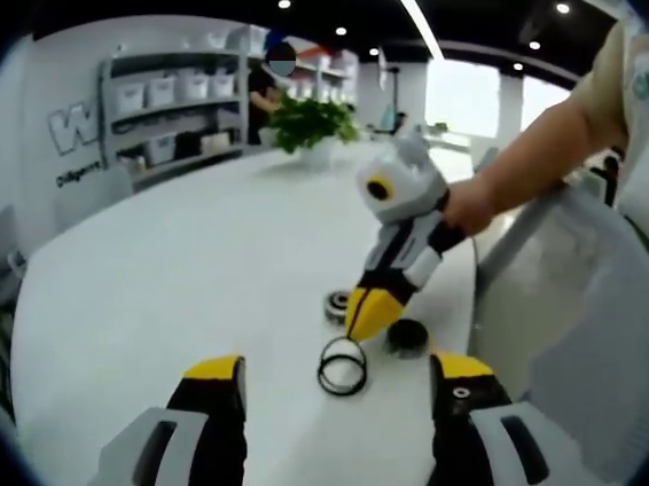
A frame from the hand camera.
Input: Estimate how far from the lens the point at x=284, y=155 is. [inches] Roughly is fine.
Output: 50
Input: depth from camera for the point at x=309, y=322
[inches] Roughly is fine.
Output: 10
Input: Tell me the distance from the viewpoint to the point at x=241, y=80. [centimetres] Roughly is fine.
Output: 202
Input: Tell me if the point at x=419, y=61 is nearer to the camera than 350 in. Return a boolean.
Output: True
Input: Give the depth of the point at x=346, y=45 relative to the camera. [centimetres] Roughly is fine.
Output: 361
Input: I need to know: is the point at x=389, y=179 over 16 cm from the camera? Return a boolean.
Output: True
